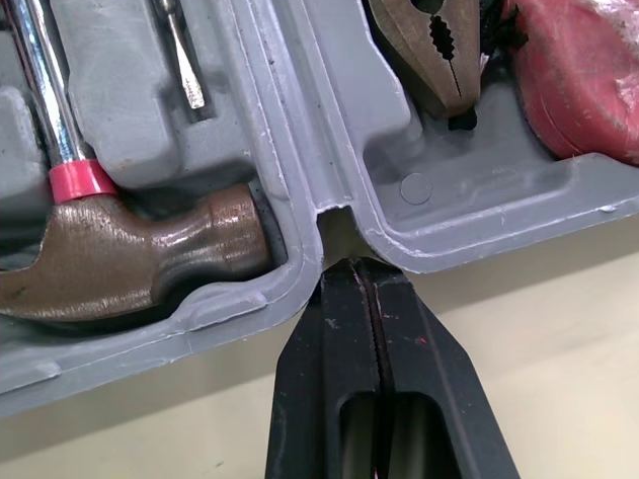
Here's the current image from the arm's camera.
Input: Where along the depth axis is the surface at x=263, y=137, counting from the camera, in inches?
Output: 3.3
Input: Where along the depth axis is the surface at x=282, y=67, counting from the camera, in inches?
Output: 3.4
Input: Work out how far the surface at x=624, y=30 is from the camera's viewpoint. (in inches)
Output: 3.3
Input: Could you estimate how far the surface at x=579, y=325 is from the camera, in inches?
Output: 3.9
